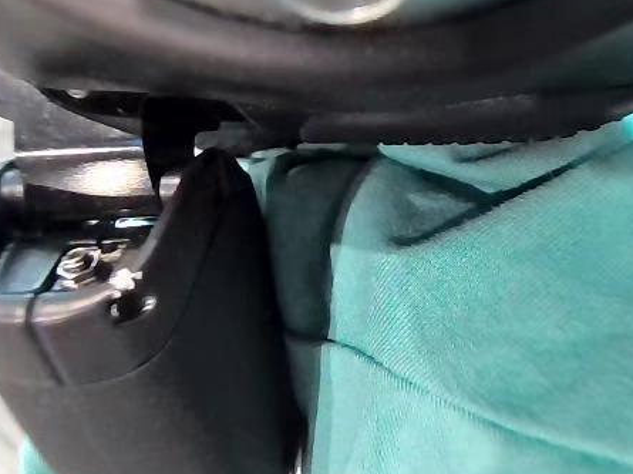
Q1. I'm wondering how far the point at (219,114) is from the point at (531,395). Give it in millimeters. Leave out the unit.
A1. 64

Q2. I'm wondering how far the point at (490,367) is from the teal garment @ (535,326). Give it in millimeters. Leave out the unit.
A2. 9

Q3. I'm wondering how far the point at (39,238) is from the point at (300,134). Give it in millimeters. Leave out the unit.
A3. 44

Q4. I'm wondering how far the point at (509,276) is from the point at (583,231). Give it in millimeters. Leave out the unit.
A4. 13

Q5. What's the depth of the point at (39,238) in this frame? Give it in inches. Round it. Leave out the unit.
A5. 3

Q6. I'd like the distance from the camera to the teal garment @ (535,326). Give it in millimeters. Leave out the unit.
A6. 66

